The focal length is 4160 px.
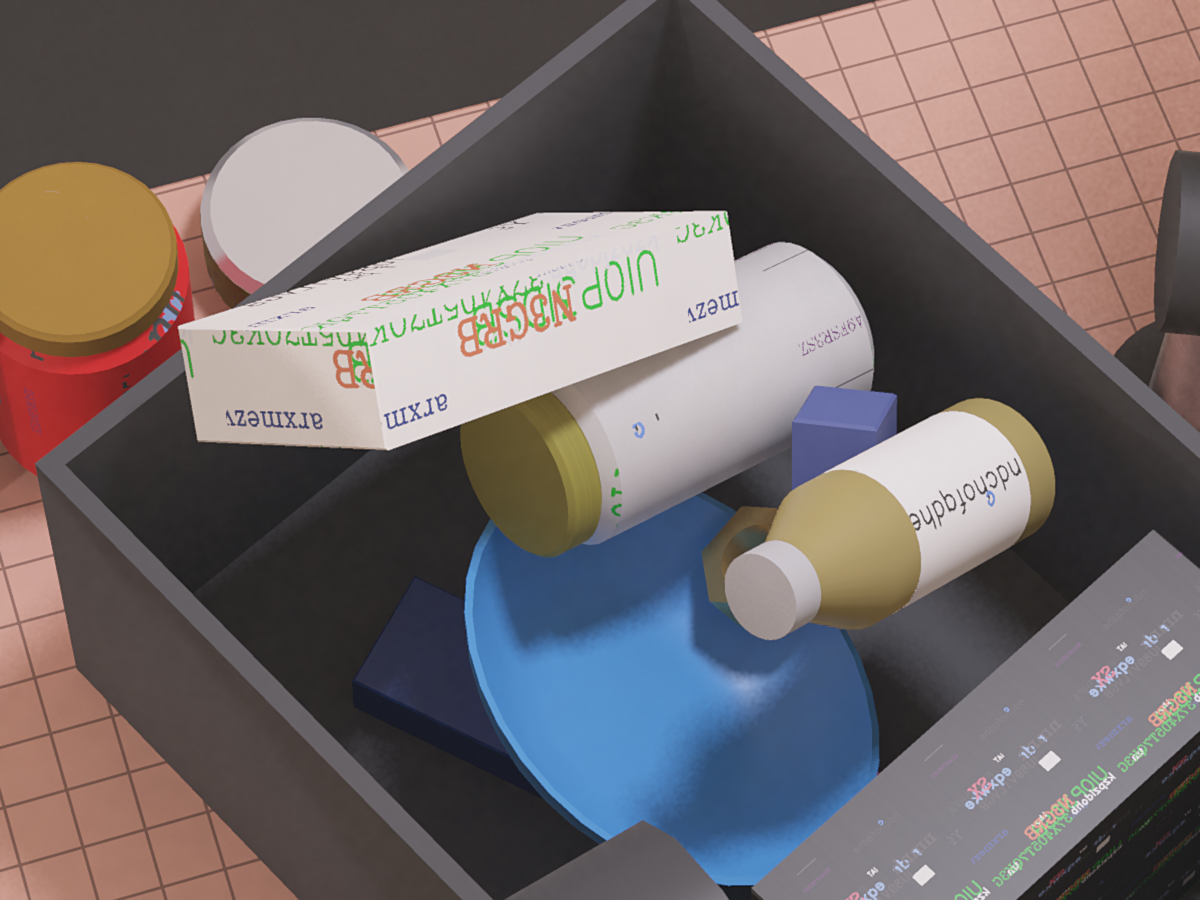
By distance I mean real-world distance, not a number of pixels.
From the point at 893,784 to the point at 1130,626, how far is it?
3.94 inches

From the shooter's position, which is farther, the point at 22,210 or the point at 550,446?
the point at 22,210

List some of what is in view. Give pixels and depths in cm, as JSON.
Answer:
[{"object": "jar", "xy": [671, 412], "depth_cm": 143.4}, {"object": "box", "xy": [459, 329], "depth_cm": 134.9}]

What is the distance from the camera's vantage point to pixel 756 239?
5.206 ft

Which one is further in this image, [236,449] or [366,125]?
[366,125]

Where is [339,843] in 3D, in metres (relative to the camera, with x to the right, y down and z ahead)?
(-0.089, 0.134, 1.417)

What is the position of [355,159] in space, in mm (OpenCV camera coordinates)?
(-95, -113, 1621)

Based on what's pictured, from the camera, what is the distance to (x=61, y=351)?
1.493 m

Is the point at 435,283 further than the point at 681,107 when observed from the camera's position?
No

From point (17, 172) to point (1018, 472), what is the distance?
3.586 feet

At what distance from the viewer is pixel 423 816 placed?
5.025ft

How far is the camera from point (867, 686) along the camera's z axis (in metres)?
1.512

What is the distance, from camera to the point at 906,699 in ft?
5.114

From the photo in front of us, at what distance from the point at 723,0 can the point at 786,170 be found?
0.945m

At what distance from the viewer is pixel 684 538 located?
5.005 ft

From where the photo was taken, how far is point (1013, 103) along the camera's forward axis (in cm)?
168.3

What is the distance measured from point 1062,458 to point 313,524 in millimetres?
289

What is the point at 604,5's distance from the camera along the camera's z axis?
8.053ft
